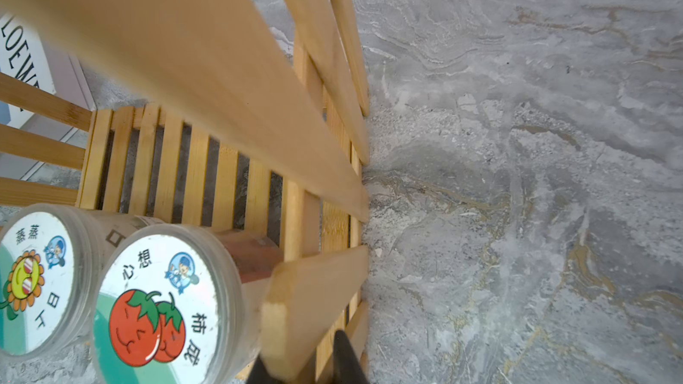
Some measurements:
the sunflower-lidded jar at 54,246 side relative to gripper (left/right): left
the sunflower-lidded jar at 54,246 forward distance from tips along the tool axis: 6.9cm
